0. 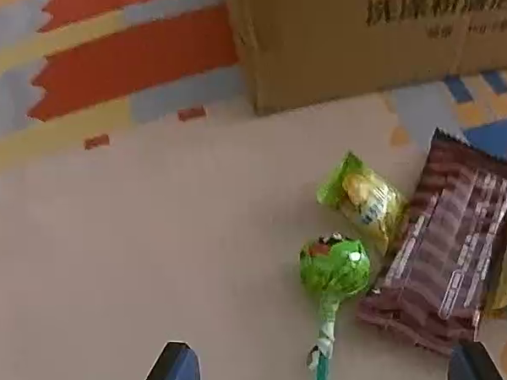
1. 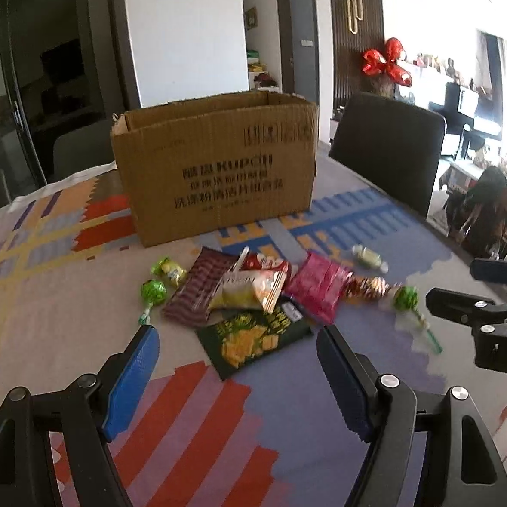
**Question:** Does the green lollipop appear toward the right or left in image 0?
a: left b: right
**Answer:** b

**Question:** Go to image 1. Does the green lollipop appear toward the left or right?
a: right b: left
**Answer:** b

